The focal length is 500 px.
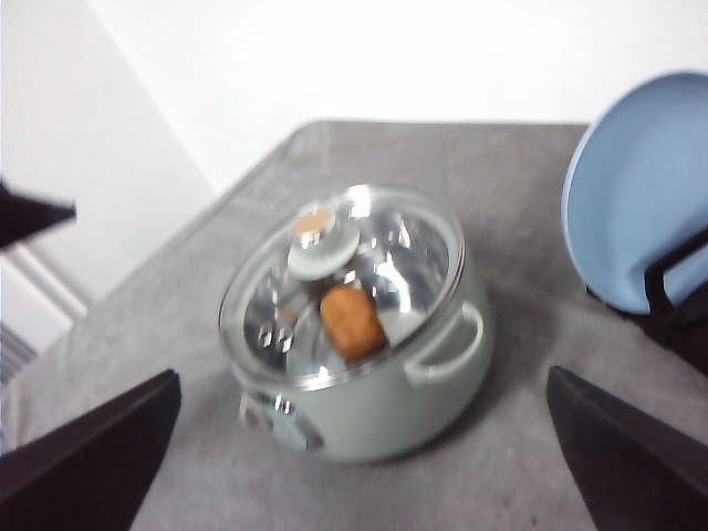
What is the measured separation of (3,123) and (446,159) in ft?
3.605

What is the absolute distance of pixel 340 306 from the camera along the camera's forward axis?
48.3 centimetres

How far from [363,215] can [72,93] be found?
45.07 inches

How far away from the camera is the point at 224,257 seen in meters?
0.822

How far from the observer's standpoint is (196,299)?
30.00 inches

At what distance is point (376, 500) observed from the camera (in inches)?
17.22

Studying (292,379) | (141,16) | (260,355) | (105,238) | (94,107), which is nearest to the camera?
(292,379)

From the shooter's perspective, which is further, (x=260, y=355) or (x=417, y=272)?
(x=417, y=272)

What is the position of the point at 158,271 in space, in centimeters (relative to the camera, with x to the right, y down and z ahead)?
(-35.3, 1.3, 86.5)

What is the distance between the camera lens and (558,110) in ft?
2.426

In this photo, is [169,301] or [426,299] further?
[169,301]

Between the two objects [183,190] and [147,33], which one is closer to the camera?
[147,33]

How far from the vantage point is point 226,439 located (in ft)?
1.796

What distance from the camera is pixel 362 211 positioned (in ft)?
1.707

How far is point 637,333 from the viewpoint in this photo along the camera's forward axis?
18.07 inches

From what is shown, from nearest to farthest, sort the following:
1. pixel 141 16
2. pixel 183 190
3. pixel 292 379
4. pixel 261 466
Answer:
pixel 292 379
pixel 261 466
pixel 141 16
pixel 183 190

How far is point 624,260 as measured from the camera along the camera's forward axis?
1.472ft

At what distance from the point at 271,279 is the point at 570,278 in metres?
0.315

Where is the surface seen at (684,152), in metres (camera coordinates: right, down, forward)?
(0.277, -0.097, 0.435)

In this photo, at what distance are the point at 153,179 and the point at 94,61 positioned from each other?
0.347m

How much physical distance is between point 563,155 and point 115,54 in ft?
3.988

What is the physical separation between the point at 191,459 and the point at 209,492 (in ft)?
0.175

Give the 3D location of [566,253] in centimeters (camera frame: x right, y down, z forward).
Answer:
(22.5, -1.1, 55.6)
